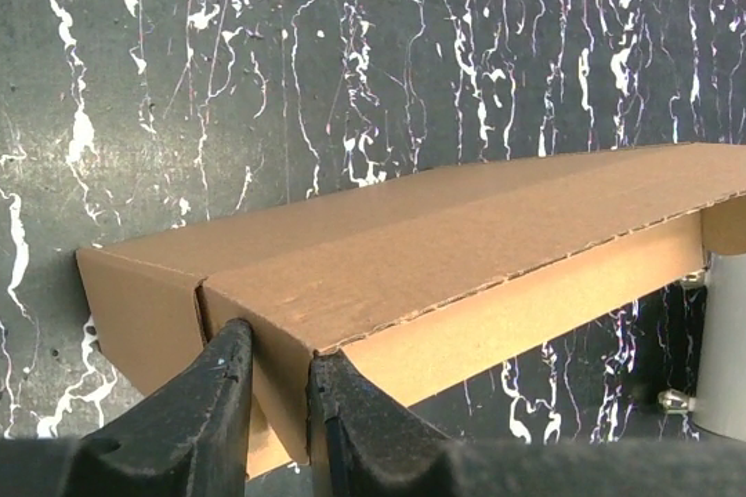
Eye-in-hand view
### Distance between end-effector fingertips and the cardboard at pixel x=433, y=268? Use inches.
roughly 1.7 in

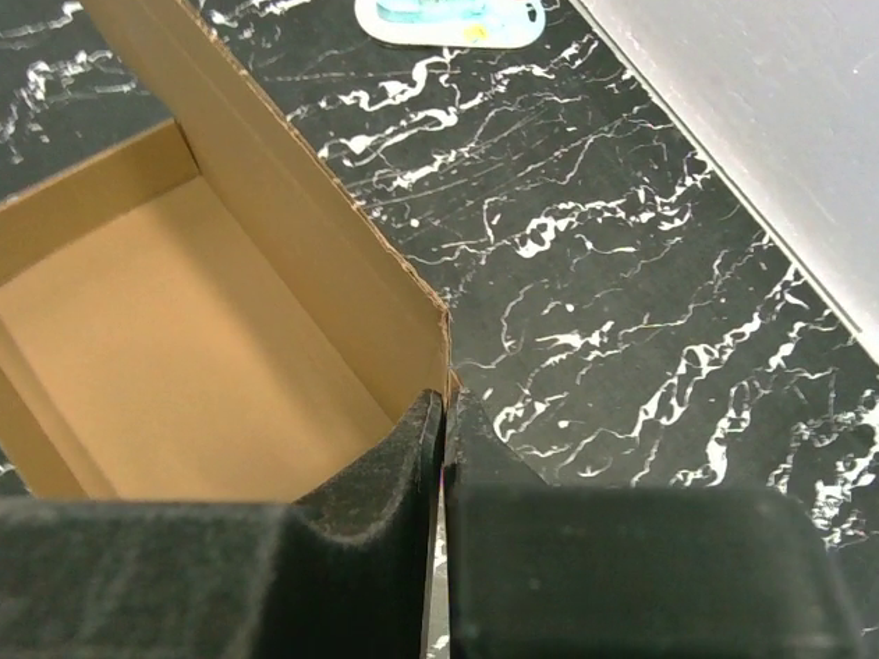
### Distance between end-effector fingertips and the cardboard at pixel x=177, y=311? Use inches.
roughly 12.9 in

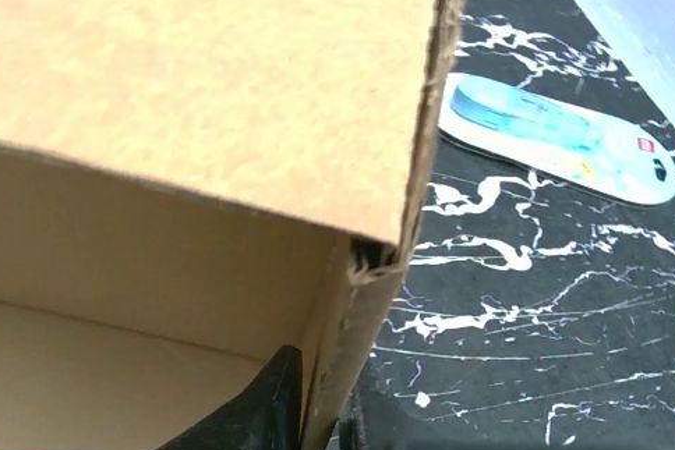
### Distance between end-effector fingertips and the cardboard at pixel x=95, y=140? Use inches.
roughly 3.6 in

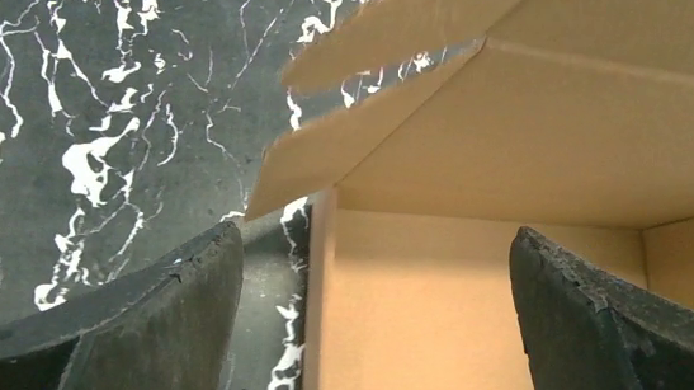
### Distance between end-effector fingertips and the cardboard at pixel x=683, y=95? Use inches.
roughly 4.6 in

